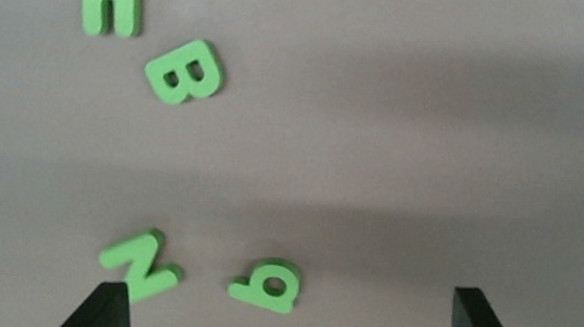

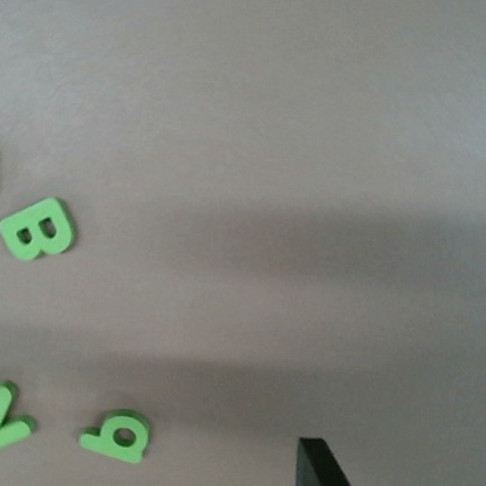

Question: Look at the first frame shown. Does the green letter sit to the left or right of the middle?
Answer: Left

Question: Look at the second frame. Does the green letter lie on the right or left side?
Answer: Left

